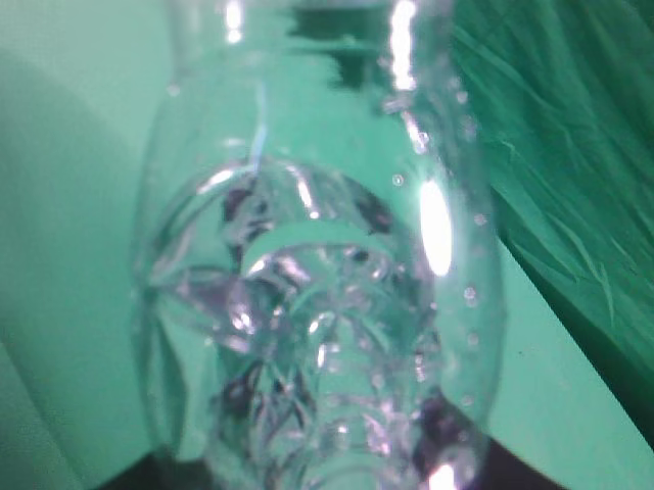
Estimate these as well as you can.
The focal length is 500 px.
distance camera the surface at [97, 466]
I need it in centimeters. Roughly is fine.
approximately 22 cm
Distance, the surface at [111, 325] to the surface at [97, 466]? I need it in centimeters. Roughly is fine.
approximately 6 cm
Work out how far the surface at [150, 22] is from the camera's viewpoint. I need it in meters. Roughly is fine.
approximately 0.35 m
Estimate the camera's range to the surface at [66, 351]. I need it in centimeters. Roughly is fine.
approximately 23 cm
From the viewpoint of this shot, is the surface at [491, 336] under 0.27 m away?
no
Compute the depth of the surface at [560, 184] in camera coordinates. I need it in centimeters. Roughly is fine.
approximately 41 cm
